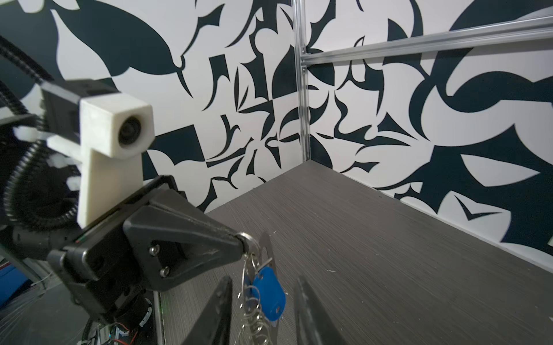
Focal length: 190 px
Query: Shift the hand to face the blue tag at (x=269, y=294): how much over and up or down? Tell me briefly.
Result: Go 6 millimetres right and 46 millimetres down.
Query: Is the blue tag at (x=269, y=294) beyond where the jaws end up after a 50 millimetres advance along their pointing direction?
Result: no
